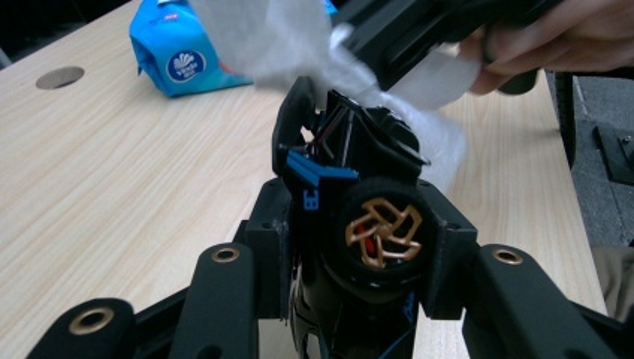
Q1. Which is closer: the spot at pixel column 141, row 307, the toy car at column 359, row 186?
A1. That's the toy car at column 359, row 186.

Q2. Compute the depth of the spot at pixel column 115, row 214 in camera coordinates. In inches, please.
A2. The spot at pixel column 115, row 214 sits about 9.3 in away.

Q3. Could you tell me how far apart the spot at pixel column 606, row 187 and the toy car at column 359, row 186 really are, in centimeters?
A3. I get 145.9 cm.

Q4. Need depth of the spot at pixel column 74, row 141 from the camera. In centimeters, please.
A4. 29.1 cm from the camera.

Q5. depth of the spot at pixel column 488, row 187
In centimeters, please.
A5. The spot at pixel column 488, row 187 sits about 24.1 cm away.

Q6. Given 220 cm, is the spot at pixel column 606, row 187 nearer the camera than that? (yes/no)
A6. Yes

